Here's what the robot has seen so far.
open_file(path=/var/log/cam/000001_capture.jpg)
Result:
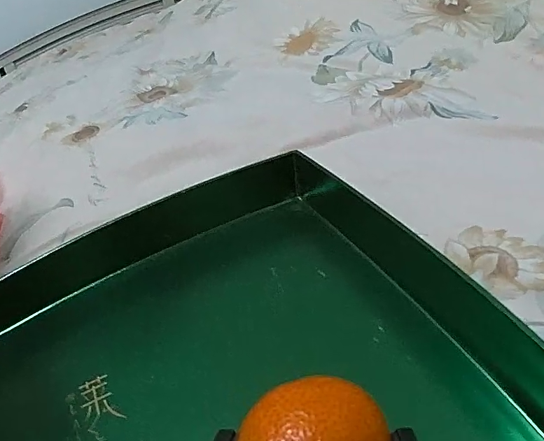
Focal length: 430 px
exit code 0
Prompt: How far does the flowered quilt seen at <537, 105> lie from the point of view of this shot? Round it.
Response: Roughly 30 cm.

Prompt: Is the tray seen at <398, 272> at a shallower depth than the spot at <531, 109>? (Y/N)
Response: Y.

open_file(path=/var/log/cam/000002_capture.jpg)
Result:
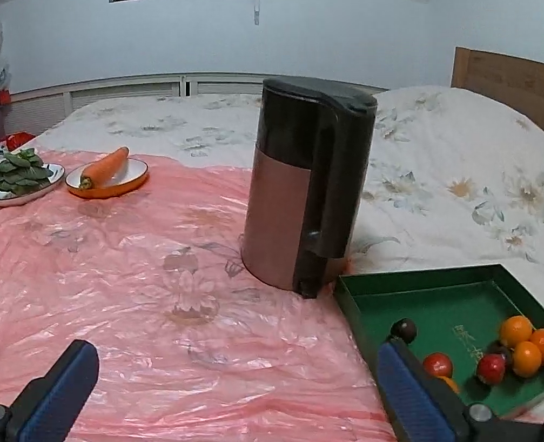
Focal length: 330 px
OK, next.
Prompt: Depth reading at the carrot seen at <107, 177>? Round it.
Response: Roughly 57 cm.

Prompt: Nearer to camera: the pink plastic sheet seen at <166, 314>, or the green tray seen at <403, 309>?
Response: The pink plastic sheet.

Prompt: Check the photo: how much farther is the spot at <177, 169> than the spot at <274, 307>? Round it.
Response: Roughly 30 cm.

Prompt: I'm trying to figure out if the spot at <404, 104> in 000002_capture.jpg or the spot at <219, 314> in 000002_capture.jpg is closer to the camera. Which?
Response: The spot at <219, 314> in 000002_capture.jpg.

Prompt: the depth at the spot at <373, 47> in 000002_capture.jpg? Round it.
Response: Roughly 190 cm.

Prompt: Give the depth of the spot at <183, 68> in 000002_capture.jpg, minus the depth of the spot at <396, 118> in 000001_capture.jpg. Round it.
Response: 154 cm.

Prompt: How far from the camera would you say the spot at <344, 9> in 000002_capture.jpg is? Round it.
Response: Roughly 177 cm.

